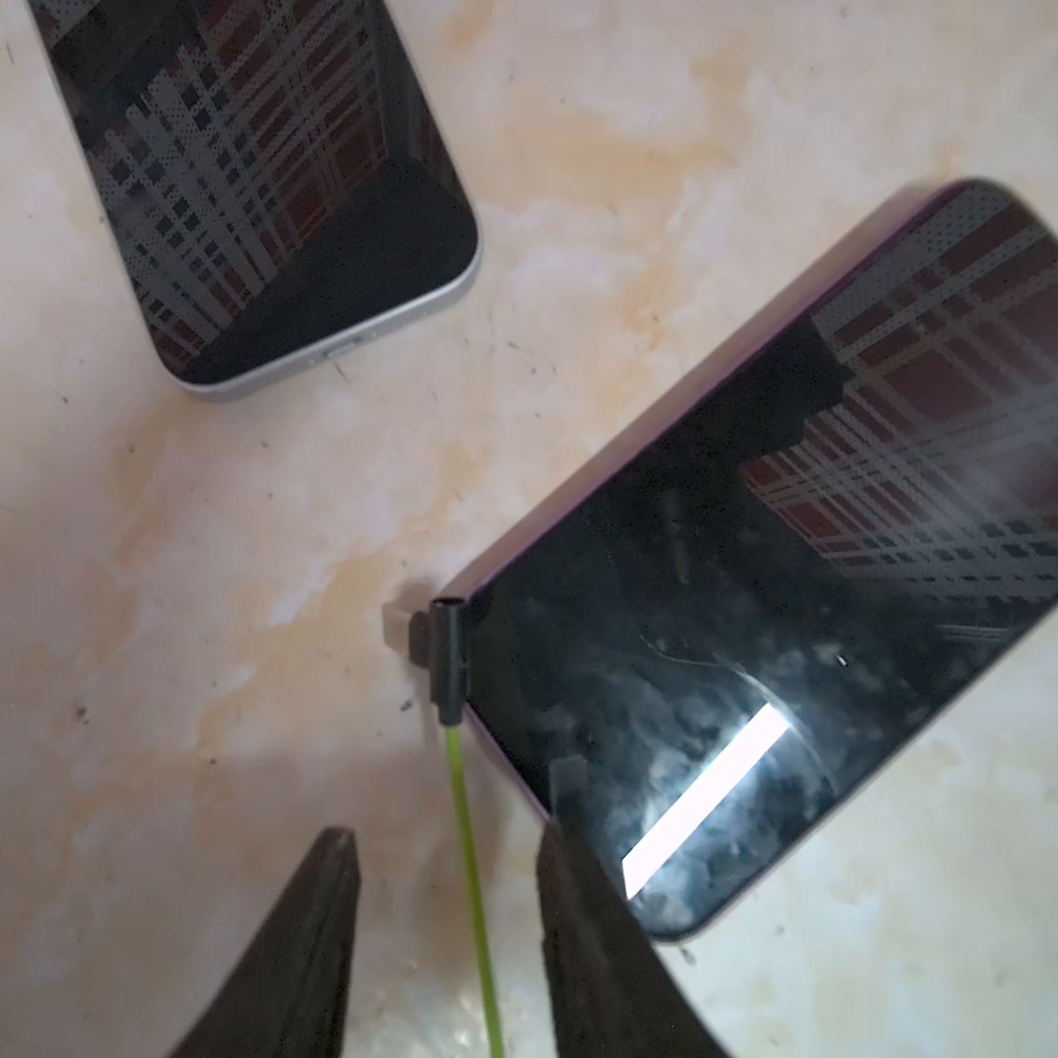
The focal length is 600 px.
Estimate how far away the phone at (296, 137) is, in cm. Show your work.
Real size ≈ 7.0 cm
Edges: (103, 209), (420, 92)
Size in the image = √((420 − 103)² + (209 − 92)²) = 338 px
Distance = focal length × real size ÷ size in the image = 600 × 7.0 ÷ 338 = 12.4 cm
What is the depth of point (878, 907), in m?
0.114
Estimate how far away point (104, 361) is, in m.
0.127
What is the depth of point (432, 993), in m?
0.113
